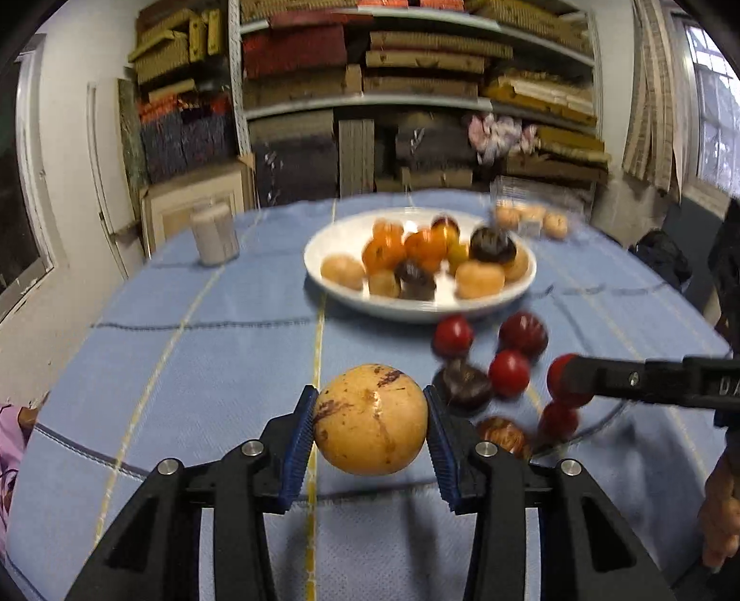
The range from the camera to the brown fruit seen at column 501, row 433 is 142 millimeters.
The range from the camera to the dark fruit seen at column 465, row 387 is 172 millimeters.
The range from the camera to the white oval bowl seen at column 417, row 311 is 222 millimeters.
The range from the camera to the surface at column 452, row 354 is 214 millimeters.
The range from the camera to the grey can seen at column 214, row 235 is 369 millimeters.
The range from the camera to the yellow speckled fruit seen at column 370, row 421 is 87 millimeters.
